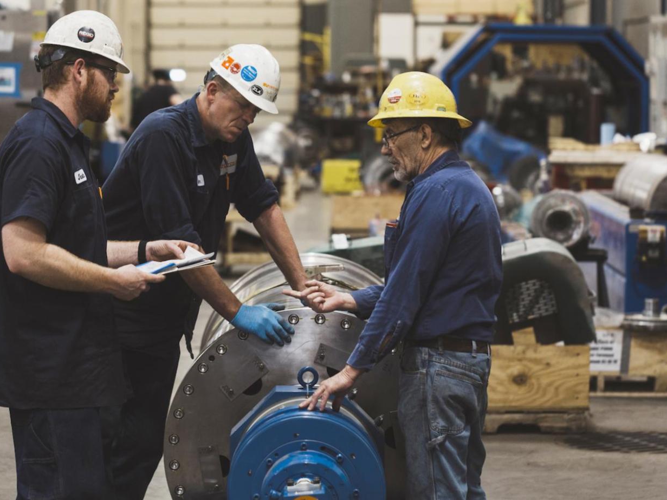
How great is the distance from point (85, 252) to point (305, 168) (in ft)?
54.9

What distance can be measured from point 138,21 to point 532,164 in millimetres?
10550

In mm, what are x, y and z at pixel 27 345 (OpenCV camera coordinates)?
(-799, 249, 2895)

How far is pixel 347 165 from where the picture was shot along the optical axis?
51.6 ft

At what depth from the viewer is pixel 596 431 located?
216 inches

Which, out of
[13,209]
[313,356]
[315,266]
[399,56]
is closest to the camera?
[13,209]

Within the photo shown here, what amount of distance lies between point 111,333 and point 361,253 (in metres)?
2.48

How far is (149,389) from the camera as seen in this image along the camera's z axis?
3583 millimetres

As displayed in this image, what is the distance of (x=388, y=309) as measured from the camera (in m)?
3.03

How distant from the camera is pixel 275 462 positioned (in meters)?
3.03

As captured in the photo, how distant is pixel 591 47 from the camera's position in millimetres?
11027

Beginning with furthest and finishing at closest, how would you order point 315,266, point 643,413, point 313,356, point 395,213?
point 395,213 → point 643,413 → point 315,266 → point 313,356

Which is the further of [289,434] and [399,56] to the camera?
[399,56]

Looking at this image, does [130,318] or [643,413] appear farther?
[643,413]

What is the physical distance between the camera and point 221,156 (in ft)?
11.7

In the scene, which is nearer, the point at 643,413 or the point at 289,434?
the point at 289,434

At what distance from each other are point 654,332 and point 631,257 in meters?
1.10

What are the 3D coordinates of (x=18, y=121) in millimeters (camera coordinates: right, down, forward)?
(-840, -344, 2955)

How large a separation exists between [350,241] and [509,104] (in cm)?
845

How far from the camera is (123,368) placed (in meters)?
3.32

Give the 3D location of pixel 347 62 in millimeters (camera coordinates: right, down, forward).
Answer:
(235, -3242, 19046)

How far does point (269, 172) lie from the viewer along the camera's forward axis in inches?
439

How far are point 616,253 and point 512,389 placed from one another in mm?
2244
